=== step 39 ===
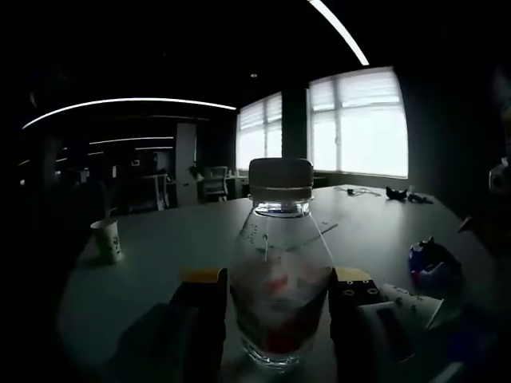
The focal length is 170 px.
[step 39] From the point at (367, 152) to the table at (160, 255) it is 8.6ft.
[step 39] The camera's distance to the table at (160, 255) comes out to 0.9ft.
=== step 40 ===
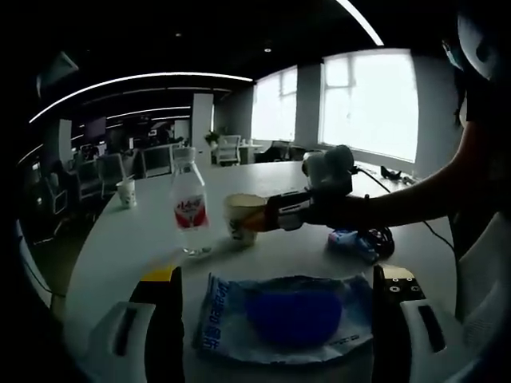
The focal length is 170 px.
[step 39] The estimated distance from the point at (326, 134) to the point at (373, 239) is 8.6ft.
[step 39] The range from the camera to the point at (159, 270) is 0.8ft.
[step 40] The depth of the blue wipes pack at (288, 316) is 0.5ft.
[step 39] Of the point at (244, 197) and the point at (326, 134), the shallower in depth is the point at (326, 134).
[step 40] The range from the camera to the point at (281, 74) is 10.6ft.
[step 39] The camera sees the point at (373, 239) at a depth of 1.3ft.
